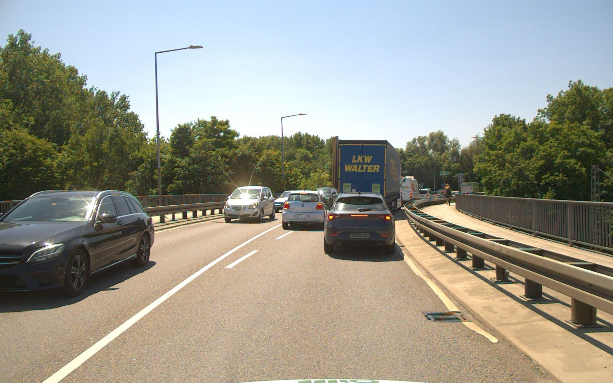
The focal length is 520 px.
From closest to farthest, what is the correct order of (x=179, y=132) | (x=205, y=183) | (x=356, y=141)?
(x=356, y=141) → (x=205, y=183) → (x=179, y=132)

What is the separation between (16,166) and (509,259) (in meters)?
58.6

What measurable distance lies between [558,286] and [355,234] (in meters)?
6.49

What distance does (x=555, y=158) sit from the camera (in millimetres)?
60405

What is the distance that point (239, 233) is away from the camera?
18.2m

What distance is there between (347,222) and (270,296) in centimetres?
442

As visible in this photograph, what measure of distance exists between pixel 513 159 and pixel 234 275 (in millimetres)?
61617

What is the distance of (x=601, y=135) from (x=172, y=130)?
6238 cm

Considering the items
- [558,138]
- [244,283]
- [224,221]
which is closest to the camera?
[244,283]

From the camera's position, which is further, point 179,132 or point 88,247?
point 179,132

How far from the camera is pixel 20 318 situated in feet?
20.2

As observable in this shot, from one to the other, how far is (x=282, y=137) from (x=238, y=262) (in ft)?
139

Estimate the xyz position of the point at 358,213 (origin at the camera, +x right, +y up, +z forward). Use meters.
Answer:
(1.05, -0.54, 11.57)

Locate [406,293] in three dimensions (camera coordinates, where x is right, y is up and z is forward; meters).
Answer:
(1.45, -1.53, 7.89)

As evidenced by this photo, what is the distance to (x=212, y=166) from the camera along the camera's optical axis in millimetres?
50684

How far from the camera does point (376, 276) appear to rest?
30.7ft

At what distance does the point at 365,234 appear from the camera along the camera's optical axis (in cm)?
1164

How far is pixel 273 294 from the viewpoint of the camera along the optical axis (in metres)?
7.67

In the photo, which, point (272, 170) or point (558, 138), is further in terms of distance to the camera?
point (558, 138)

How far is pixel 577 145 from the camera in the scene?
6622 centimetres

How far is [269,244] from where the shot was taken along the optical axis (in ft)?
47.9

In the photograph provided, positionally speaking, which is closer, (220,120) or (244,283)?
(244,283)

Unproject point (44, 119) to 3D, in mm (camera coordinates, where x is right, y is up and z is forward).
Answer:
(-37239, 9213, 71977)
